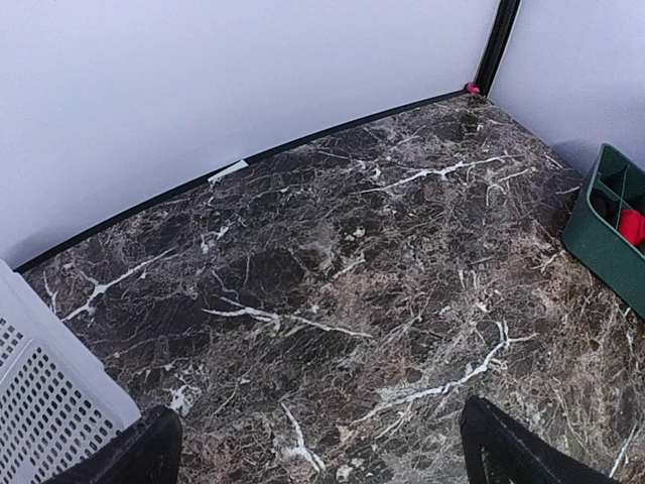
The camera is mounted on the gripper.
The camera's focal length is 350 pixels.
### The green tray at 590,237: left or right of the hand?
For the green tray at 590,237, it's right.

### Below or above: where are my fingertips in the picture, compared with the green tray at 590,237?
The fingertips appear below the green tray at 590,237 in the picture.

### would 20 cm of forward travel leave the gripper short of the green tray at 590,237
Yes

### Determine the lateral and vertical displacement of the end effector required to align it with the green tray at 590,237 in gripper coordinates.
The in-plane displacement from the gripper axis to the green tray at 590,237 amounts to 35.0 cm right and 4.7 cm down.

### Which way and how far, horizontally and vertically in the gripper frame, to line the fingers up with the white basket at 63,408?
The gripper should go 25.0 cm left and 16.5 cm down.

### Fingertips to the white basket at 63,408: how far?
approx 31.6 cm

